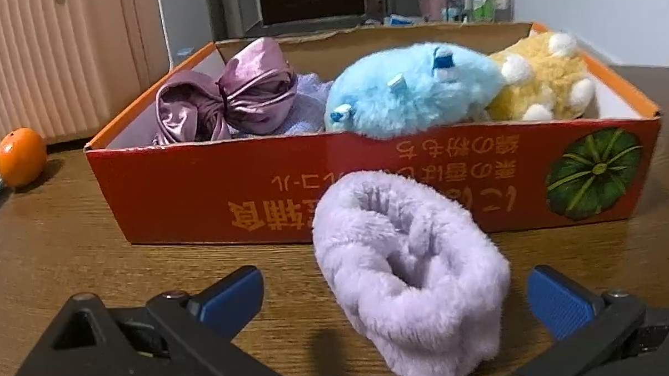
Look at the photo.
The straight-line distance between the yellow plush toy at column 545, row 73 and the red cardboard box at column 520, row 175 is 0.070 m.
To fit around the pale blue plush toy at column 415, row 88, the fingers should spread 0.037 m.
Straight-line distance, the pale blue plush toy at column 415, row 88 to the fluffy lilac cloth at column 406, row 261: 0.070 m.
